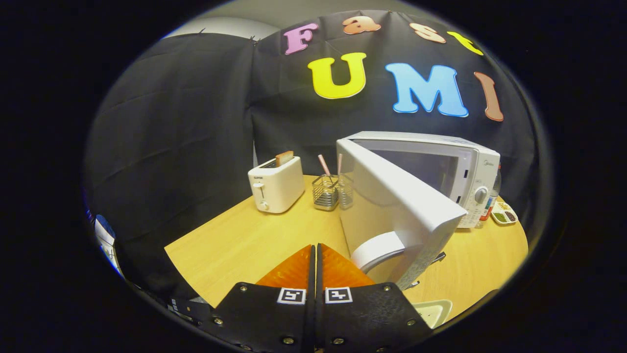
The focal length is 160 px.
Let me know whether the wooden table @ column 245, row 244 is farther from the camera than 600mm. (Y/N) N.
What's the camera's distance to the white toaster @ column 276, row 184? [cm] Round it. Roughly 48cm from the viewpoint.
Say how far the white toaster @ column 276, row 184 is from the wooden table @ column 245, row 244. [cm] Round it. Just about 22cm.
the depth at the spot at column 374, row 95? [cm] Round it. 60cm, roughly.
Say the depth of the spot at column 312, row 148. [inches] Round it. Estimated at 33in.
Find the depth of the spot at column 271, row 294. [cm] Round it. The spot at column 271, row 294 sits about 6cm away.
